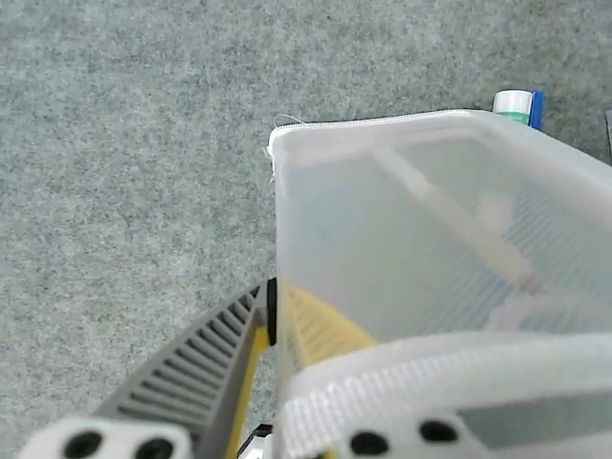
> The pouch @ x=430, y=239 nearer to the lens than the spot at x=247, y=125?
Yes
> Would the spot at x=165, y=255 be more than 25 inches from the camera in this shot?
No
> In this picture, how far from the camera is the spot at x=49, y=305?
That's 26.6 centimetres.
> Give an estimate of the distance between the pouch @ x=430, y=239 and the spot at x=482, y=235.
That's roughly 2.3 centimetres.
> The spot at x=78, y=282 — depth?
The camera is 26.4 centimetres from the spot at x=78, y=282.
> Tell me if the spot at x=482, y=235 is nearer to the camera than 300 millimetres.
Yes
